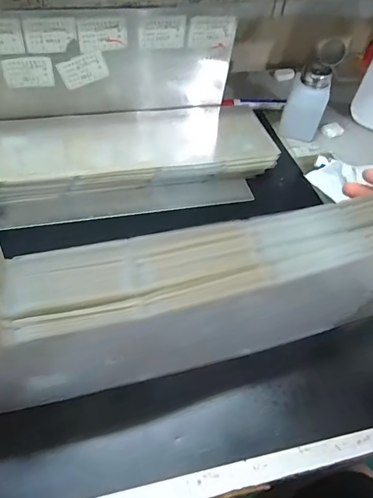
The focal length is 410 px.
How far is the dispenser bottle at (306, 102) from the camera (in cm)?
60.3
